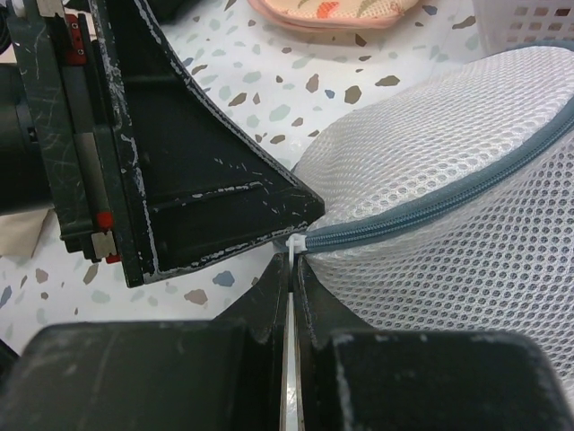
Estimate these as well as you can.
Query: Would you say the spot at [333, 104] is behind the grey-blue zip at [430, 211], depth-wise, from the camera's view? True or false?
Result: True
